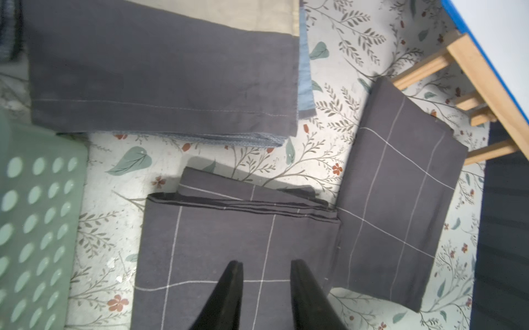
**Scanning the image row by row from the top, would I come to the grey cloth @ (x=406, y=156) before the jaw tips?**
Yes

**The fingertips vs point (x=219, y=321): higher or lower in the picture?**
Higher

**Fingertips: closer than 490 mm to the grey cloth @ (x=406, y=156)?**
Yes

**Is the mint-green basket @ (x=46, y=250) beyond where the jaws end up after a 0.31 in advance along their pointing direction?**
Yes

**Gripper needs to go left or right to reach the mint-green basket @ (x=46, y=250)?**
Left

